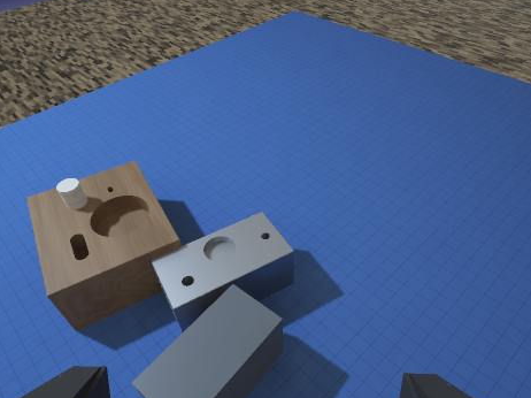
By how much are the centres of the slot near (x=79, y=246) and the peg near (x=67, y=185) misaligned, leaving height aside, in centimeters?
6.0 cm
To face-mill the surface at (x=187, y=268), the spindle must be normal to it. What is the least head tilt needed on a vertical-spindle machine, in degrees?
0 deg
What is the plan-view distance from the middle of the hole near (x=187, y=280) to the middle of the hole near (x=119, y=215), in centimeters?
10.1 cm
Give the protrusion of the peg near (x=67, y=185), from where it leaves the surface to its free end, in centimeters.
2.3 cm
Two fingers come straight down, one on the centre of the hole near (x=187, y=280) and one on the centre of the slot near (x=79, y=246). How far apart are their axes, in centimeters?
10.4 cm
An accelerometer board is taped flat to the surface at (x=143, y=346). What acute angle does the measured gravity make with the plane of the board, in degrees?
90 deg
